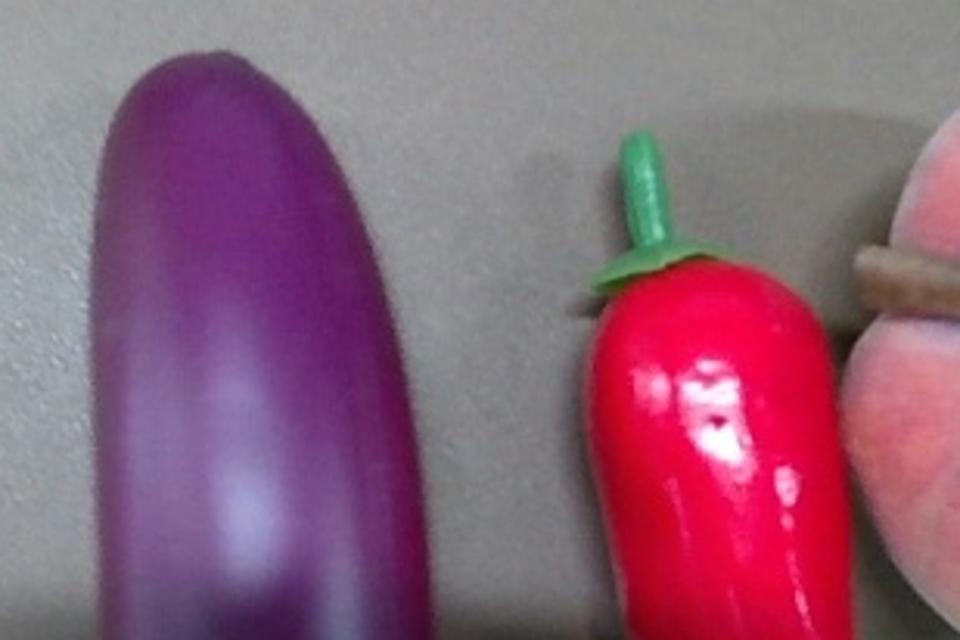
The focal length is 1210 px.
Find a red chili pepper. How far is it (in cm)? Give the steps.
Pixel: (716, 448)
Opposite edges: (625, 618), (852, 603)
Size in the image = sqrt((852 - 625)**2 + (618 - 603)**2) = 227 px
Real size ~ 2.8 cm
Depth = focal length * real size / size in the image = 1210 * 2.8 / 227 = 14.9 cm
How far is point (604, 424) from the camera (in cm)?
15.1
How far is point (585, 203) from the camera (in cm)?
17.0
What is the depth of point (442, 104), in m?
0.170
